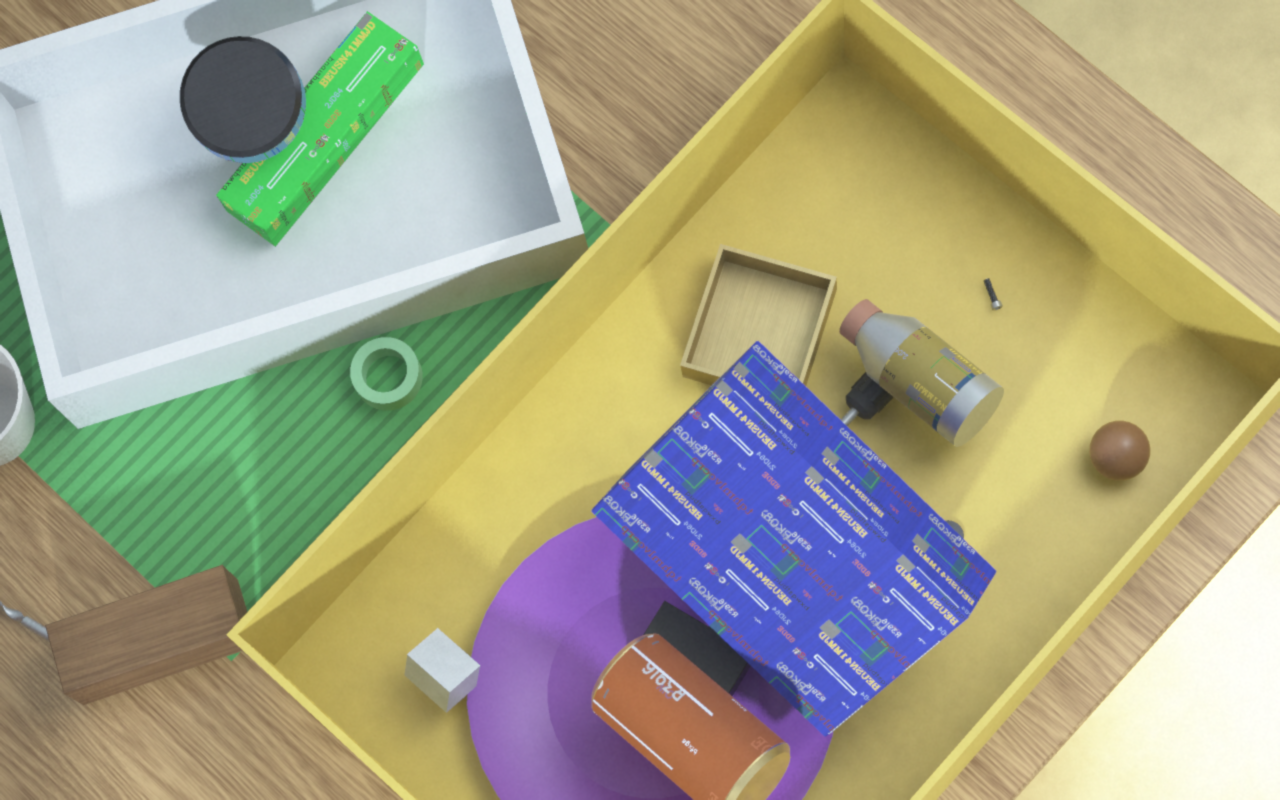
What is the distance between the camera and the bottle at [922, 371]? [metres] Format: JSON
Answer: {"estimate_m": 1.82}
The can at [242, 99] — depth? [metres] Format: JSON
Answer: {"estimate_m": 1.90}
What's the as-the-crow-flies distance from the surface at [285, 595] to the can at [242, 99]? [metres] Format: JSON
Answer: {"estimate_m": 0.36}
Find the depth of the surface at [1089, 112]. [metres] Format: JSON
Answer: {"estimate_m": 1.94}
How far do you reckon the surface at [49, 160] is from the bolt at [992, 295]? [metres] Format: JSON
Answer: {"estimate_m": 0.68}
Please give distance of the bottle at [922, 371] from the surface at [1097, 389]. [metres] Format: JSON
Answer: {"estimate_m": 0.14}
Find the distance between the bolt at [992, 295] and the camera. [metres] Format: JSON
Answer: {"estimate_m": 1.90}
